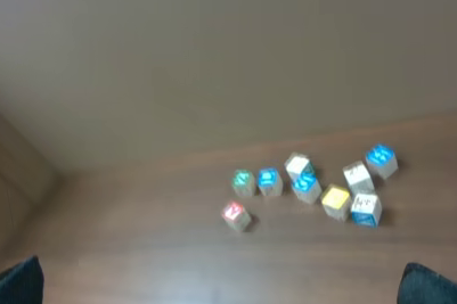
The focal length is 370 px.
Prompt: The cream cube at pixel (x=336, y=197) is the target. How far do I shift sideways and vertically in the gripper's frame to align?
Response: Go 15.7 centimetres right and 20.7 centimetres down.

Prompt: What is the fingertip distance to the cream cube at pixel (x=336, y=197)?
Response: My estimate: 44.7 centimetres.

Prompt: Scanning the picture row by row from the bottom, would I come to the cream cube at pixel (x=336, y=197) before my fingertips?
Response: No.

